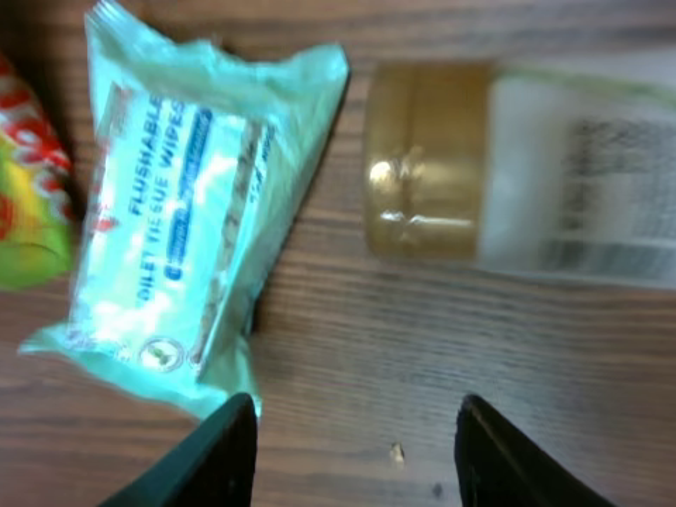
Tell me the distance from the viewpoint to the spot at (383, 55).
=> 133 millimeters
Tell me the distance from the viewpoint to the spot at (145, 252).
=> 131 millimeters
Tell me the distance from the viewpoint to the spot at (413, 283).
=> 150 millimeters
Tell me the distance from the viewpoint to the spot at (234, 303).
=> 146 millimeters
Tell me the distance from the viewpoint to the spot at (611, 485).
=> 146 millimeters
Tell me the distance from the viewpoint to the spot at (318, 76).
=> 133 millimeters
